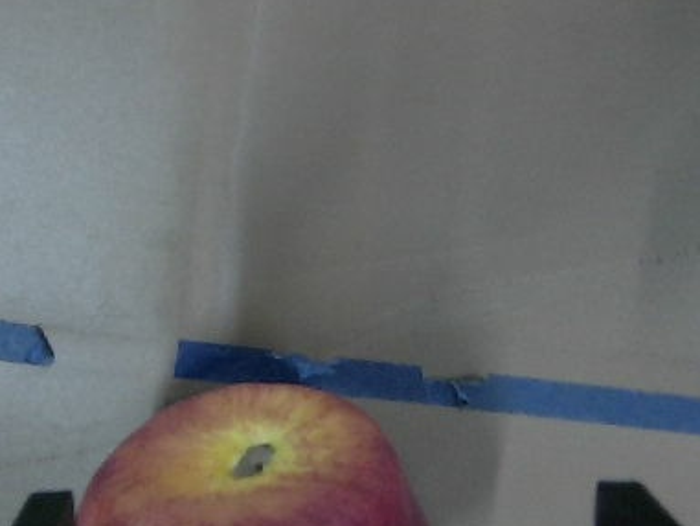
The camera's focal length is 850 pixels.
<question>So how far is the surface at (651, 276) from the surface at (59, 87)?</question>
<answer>5.6 inches</answer>
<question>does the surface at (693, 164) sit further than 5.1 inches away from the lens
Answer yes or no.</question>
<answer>yes</answer>
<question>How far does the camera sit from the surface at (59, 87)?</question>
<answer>7.2 inches</answer>
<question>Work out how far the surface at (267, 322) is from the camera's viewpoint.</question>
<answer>8.0 inches</answer>
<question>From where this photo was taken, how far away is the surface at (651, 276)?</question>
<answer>8.2 inches</answer>
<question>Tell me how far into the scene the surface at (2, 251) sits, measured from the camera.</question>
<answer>7.6 inches</answer>
